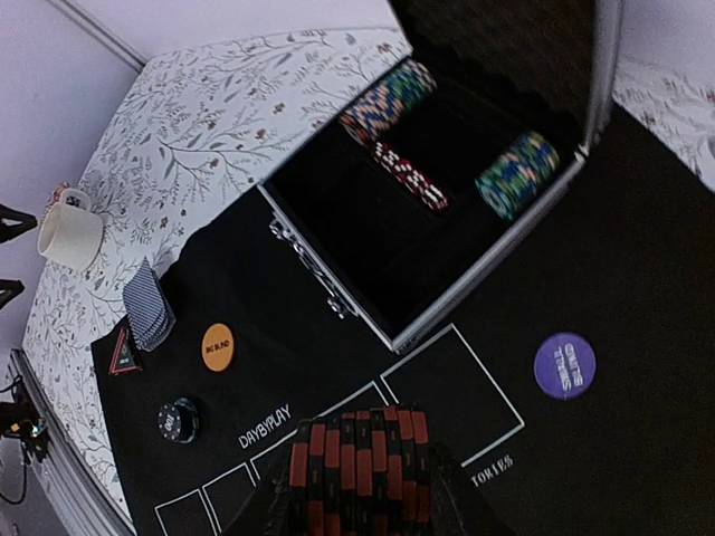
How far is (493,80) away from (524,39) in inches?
2.85

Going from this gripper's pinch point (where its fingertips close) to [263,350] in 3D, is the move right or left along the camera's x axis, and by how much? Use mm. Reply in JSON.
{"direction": "left", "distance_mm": 91}

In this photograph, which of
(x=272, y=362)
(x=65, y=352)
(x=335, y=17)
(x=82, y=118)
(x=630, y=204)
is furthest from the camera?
(x=82, y=118)

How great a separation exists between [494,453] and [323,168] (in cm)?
28.4

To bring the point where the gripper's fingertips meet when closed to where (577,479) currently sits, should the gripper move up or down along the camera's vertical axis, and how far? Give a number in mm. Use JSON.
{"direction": "down", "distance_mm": 100}

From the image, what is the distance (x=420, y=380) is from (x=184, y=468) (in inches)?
10.70

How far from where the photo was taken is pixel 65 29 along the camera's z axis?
0.522 meters

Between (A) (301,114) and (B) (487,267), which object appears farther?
(A) (301,114)

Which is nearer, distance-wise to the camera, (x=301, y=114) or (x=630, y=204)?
(x=630, y=204)

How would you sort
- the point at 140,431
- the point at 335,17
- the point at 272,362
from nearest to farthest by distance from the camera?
the point at 272,362 → the point at 140,431 → the point at 335,17

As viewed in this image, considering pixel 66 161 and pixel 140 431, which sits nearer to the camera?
pixel 140 431

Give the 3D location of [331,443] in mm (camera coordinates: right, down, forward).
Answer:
(-7, 42, 83)

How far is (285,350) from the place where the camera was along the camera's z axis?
1.083ft

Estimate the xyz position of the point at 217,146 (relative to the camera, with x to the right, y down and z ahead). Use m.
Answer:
(-0.186, -0.155, 0.458)

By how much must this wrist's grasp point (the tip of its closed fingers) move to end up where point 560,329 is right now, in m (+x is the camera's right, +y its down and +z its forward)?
(0.145, -0.006, 0.156)

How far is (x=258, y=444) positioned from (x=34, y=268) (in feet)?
2.330

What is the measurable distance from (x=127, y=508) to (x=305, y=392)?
293mm

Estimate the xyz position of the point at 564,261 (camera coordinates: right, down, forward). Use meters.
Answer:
(0.155, -0.003, 0.261)

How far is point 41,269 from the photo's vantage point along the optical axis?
2.100 ft

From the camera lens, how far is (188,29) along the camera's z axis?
1.769ft

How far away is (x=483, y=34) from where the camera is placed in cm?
24.4

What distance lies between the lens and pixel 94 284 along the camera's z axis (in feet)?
1.637

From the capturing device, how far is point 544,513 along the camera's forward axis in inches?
8.36

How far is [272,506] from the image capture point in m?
0.064

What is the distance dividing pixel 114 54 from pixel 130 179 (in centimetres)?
39.3

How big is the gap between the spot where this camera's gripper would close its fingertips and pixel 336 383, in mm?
216

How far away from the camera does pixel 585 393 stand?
8.99 inches
